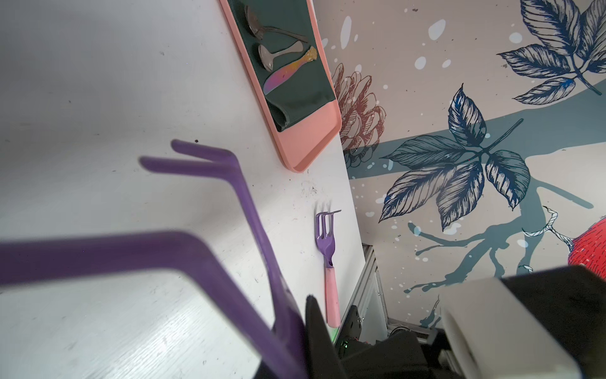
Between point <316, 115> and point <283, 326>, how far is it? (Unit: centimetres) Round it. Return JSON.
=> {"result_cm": 41}
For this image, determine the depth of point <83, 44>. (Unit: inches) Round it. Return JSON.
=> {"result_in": 6}
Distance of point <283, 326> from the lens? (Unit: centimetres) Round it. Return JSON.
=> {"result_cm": 8}
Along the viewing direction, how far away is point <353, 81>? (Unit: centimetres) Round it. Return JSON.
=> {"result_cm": 57}
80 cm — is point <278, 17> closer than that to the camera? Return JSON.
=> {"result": true}
